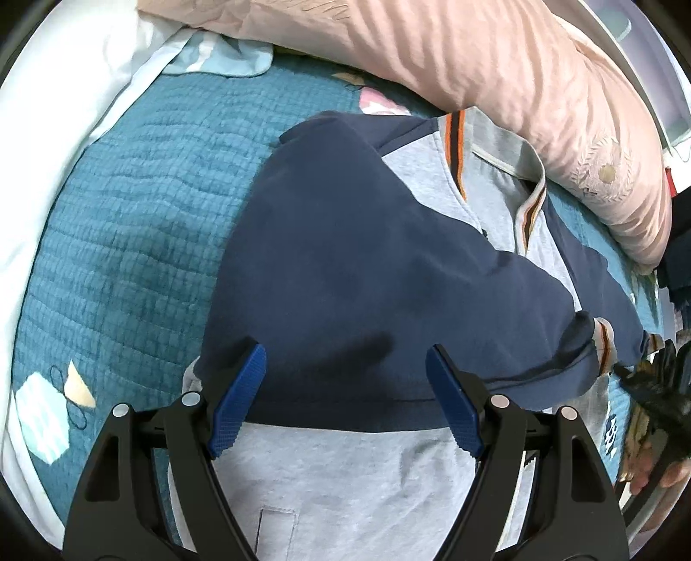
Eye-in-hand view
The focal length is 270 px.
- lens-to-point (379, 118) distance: 204 mm
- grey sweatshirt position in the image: (345, 487)
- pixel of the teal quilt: (129, 194)
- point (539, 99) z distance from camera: 168 mm
